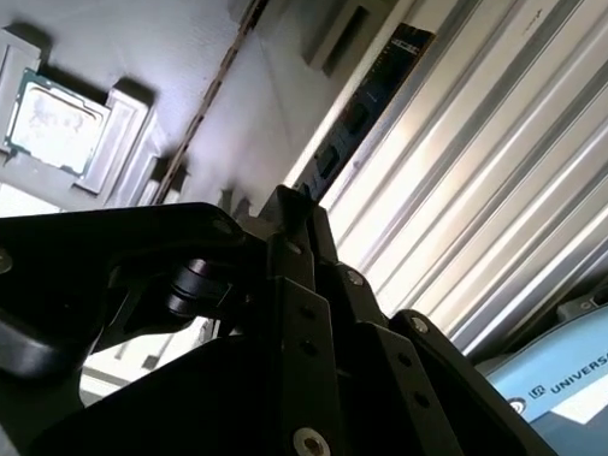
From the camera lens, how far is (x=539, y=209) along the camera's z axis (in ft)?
0.888

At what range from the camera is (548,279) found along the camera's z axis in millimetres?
296

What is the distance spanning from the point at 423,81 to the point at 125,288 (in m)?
0.184

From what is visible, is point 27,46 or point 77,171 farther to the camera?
point 77,171

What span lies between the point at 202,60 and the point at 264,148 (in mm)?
49

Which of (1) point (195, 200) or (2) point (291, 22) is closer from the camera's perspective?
(2) point (291, 22)

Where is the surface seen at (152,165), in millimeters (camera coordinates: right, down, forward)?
(-73, -30, 225)

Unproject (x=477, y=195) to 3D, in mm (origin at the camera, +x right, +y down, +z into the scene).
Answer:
(93, -17, 262)

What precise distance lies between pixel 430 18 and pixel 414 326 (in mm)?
157

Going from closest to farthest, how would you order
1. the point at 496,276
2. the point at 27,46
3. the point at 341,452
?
the point at 341,452 → the point at 27,46 → the point at 496,276

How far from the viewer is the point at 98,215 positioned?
0.299 ft

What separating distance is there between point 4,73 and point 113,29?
0.049 metres

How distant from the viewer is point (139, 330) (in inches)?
3.99

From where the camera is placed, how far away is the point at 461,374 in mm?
103

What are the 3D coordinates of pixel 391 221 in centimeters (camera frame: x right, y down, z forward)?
(4.8, -0.3, 26.4)

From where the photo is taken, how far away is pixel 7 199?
234 millimetres

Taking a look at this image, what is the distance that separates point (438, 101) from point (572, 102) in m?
0.067

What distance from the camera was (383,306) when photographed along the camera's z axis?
293mm

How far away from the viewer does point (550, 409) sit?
0.302m

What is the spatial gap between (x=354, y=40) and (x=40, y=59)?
0.425 feet

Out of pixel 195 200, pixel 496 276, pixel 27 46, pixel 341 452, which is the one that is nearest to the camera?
pixel 341 452

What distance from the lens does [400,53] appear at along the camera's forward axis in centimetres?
14.4

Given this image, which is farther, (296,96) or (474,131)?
(474,131)
